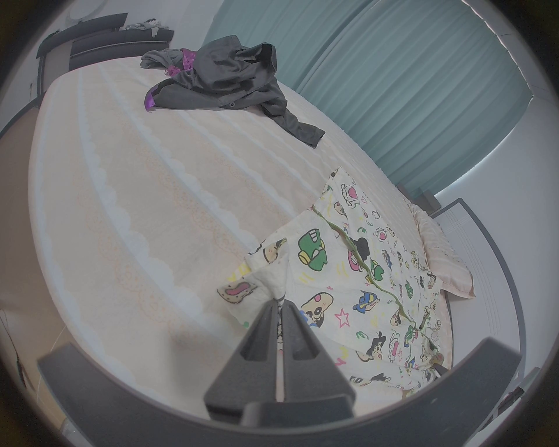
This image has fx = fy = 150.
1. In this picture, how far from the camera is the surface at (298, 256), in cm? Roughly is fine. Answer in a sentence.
Relative to the camera, the surface at (298, 256) sits at a depth of 16 centimetres.
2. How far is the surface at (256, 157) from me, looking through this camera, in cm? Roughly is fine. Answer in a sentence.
In camera coordinates, the surface at (256, 157) has a depth of 22 centimetres.
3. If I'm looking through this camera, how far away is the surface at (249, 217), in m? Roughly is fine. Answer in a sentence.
The estimated depth of the surface at (249, 217) from the camera is 0.16 metres.
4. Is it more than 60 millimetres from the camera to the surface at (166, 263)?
Yes
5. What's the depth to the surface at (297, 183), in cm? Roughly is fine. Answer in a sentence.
From the viewpoint of this photo, the surface at (297, 183) is 24 centimetres away.
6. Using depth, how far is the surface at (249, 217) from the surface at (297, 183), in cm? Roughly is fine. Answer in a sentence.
The actual distance between the surface at (249, 217) and the surface at (297, 183) is close to 12 centimetres.
